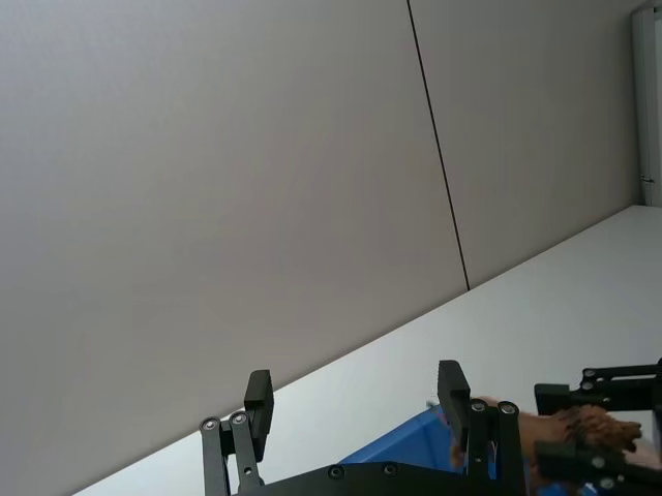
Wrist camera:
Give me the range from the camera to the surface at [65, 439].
Somewhere near 47.6 cm.
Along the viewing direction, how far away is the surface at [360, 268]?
Maybe 59.5 cm.
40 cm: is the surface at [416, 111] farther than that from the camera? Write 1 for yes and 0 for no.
1
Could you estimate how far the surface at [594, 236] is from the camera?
Its depth is about 73.3 cm.
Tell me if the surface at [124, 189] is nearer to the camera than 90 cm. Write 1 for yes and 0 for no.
1
